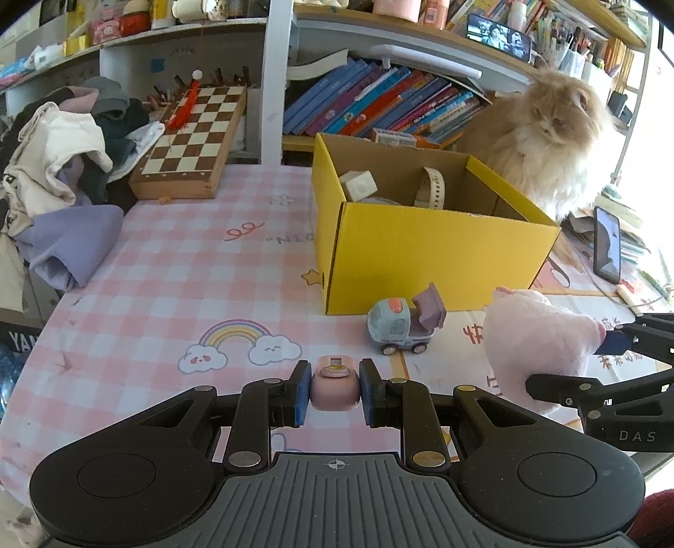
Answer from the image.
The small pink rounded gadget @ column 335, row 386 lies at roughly 12 cm from the camera.
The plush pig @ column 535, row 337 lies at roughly 17 cm from the camera.
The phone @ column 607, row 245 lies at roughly 46 cm from the camera.
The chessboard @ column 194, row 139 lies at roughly 44 cm from the camera.
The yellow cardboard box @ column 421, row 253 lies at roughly 26 cm from the camera.
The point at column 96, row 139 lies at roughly 32 cm from the camera.
